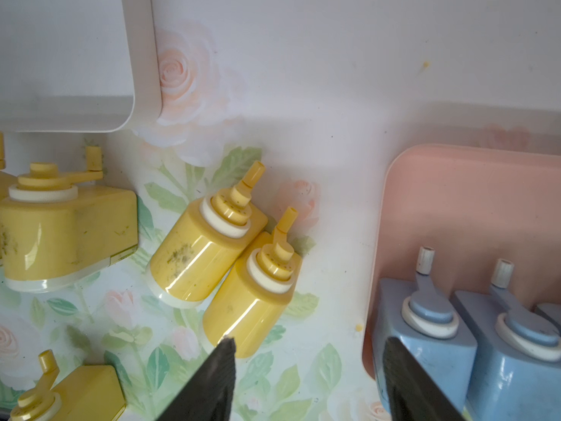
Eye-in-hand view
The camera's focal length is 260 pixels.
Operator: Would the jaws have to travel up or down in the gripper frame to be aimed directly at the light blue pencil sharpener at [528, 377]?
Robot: Down.
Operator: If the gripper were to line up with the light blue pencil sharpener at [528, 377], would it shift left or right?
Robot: Right.
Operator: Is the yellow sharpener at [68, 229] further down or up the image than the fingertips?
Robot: Up.
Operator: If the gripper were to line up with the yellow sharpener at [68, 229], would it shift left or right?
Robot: Left.
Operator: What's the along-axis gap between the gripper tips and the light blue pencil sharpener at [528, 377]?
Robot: Roughly 33 millimetres.
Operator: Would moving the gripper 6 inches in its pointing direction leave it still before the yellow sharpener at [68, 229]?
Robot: No.
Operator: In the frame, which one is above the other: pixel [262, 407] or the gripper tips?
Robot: The gripper tips.
